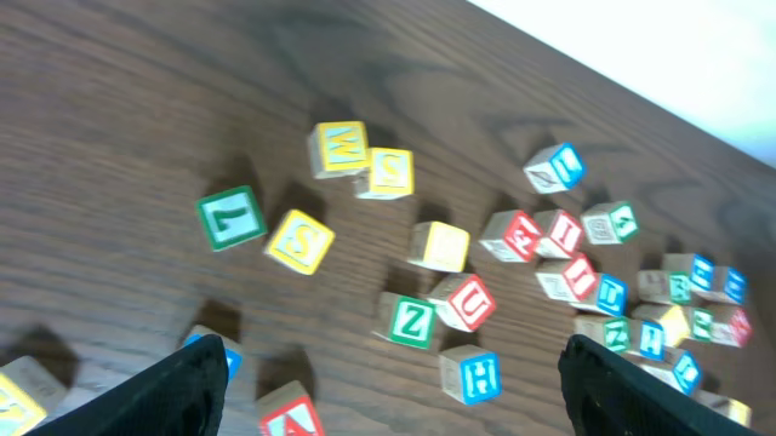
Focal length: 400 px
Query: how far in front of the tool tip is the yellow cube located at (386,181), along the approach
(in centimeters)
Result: 17.1cm
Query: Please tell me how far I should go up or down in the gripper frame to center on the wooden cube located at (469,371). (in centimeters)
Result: Down by 14.1cm
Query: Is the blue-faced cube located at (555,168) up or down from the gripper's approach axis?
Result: Down
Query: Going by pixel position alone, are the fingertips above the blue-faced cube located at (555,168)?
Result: No
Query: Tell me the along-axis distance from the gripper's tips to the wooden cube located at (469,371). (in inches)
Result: 5.0in
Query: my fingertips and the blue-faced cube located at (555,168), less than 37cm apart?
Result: Yes
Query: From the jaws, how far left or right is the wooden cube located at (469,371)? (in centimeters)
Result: Right by 5.5cm
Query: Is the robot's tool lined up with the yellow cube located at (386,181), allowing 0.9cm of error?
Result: No
